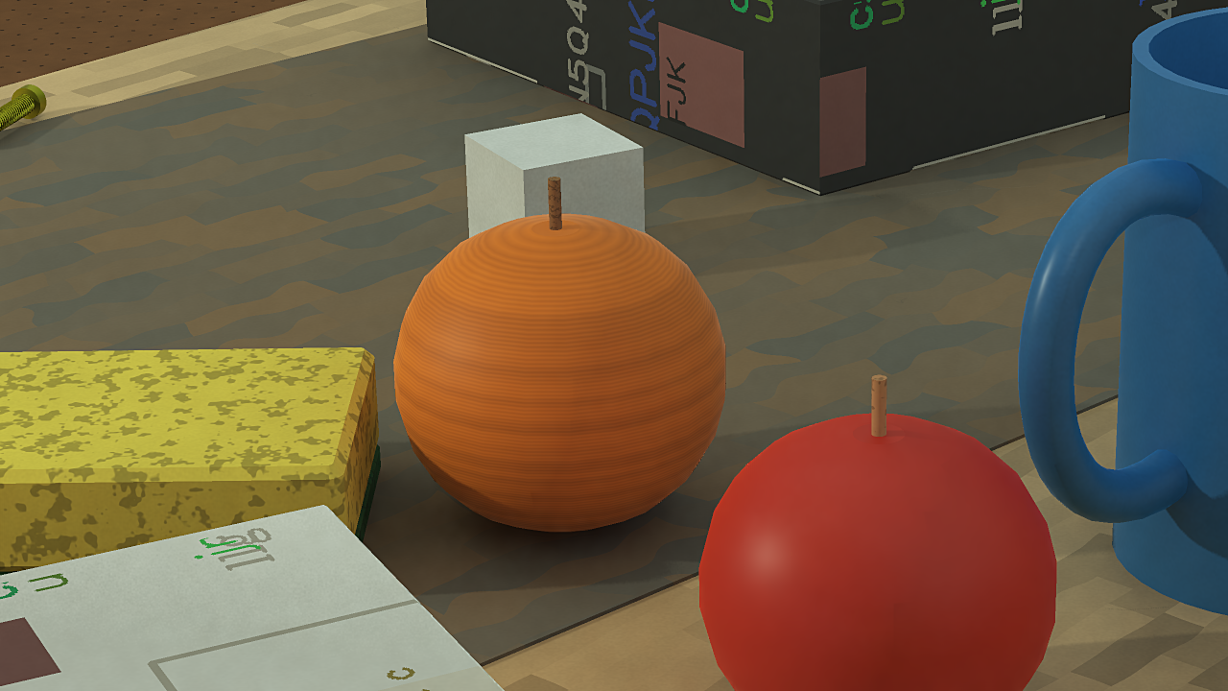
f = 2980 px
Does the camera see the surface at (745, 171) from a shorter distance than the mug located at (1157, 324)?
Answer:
No.
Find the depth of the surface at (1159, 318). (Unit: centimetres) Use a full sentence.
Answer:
Judging by eye, the surface at (1159, 318) is 54.8 centimetres from the camera.
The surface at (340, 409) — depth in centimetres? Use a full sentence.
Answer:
The range from the camera to the surface at (340, 409) is 58.6 centimetres.
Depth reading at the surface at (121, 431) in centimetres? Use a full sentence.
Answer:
The distance from the camera to the surface at (121, 431) is 57.9 centimetres.
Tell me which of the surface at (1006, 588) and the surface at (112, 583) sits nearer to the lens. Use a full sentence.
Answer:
In the comparison between the surface at (1006, 588) and the surface at (112, 583), the closer to the camera is the surface at (112, 583).
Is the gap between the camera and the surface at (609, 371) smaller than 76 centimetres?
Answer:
Yes.
